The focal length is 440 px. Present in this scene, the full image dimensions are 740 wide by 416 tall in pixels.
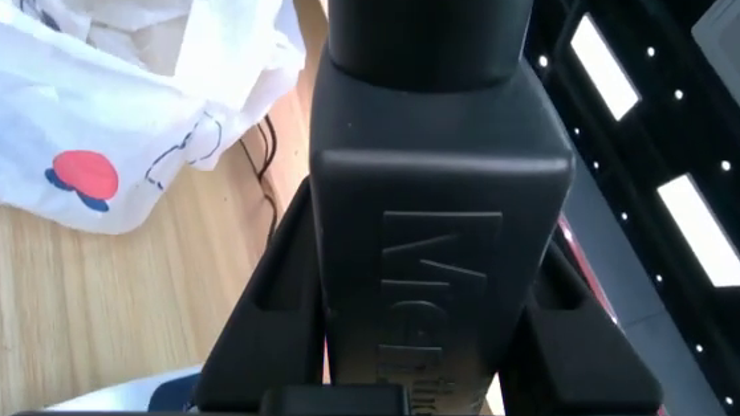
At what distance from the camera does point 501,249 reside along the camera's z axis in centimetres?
6.2

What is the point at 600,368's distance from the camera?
0.227 ft

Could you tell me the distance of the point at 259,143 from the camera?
1.898 ft

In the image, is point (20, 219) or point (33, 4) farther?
point (33, 4)

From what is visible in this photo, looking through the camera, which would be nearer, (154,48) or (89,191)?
(89,191)

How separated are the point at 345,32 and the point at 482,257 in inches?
1.48

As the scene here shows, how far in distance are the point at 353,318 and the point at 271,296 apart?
0.74 inches

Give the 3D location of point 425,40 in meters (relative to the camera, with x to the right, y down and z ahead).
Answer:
(0.007, -0.022, 0.056)

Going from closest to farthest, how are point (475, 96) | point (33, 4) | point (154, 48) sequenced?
1. point (475, 96)
2. point (33, 4)
3. point (154, 48)

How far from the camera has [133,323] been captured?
9.46 inches

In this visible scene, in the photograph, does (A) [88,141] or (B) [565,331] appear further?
(A) [88,141]

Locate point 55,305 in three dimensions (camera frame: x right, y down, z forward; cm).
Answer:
(-14.3, 4.4, 19.7)

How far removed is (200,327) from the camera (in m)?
0.301

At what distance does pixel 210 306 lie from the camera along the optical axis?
0.323 m

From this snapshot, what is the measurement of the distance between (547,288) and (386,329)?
34 mm

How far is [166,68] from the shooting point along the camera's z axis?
1.095ft

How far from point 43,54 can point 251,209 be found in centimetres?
31.1

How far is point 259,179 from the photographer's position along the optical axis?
0.548m

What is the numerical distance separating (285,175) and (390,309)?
1.799 ft

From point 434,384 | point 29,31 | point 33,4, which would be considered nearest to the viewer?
point 434,384

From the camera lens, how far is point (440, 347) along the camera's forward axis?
80 millimetres

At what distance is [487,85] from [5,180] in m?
0.195

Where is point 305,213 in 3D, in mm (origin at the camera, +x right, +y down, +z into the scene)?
(-15, 1, 101)
